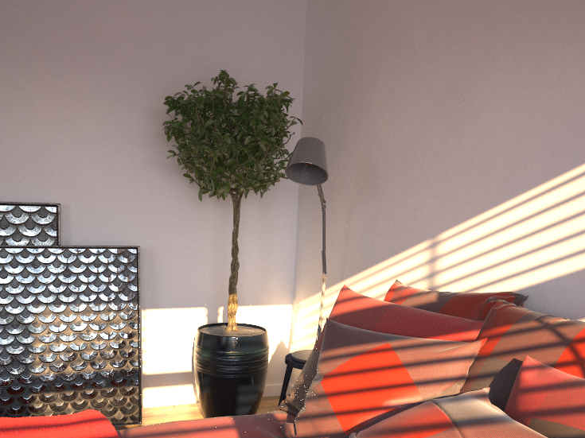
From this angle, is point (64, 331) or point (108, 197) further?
point (108, 197)

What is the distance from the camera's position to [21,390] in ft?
12.2

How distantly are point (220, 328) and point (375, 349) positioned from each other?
188 centimetres

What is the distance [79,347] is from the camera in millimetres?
3870

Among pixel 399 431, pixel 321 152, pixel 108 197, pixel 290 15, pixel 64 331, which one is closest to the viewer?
pixel 399 431

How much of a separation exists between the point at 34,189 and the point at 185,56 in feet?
3.85

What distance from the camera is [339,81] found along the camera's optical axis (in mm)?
4162

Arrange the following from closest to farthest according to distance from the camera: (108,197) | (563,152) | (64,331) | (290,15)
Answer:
(563,152)
(64,331)
(108,197)
(290,15)

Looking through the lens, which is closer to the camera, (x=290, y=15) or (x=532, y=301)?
(x=532, y=301)

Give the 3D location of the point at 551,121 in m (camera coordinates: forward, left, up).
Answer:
(2.65, -0.96, 0.36)

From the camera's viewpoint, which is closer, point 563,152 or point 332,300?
point 563,152

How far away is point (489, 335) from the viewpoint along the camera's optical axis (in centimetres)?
241

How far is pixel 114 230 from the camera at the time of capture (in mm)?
4151

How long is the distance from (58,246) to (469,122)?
2.25m

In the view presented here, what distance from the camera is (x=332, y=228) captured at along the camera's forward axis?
4.19 meters

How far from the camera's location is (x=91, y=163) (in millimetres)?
4079

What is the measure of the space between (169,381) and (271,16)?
2.36 m

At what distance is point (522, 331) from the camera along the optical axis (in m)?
2.30

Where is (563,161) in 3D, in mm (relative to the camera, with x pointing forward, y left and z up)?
(2585, -989, 207)

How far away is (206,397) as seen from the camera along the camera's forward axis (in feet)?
13.0

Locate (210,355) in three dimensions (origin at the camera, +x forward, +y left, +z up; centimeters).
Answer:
(392, 46, -77)

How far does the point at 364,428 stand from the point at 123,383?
2.14 metres

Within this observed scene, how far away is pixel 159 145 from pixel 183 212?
43cm
